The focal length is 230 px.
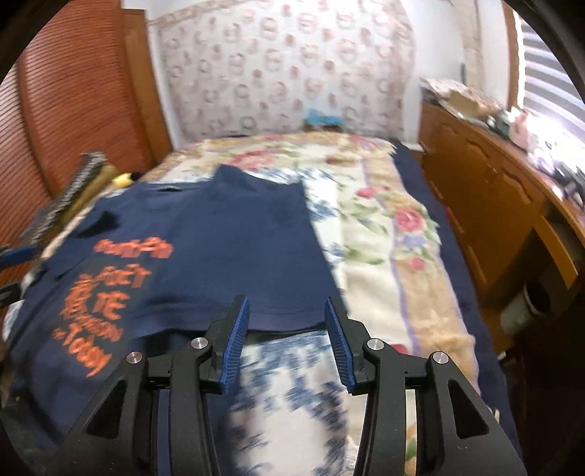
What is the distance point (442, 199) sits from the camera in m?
1.368

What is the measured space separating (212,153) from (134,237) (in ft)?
3.726

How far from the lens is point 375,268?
0.532 metres

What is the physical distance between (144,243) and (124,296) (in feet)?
0.251

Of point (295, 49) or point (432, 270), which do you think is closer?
point (432, 270)

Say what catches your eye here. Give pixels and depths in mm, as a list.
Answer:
- shirt (227, 256): 232 mm

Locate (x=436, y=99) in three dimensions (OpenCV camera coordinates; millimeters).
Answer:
(1175, -1119, 1199)

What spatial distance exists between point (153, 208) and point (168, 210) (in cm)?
3.8

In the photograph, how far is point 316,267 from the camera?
0.210 metres

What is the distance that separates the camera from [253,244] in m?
0.241

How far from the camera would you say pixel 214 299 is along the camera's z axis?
19.2 centimetres

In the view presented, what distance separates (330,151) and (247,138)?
0.581 m

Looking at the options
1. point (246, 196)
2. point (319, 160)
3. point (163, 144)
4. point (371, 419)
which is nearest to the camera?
point (371, 419)

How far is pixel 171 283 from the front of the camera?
0.211 meters

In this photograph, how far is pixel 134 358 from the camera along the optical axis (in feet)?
0.198

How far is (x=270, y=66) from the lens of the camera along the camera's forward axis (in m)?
1.520

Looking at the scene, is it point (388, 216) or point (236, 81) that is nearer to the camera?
point (388, 216)

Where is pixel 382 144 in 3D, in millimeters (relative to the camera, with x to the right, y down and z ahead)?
(583, -595, 1182)
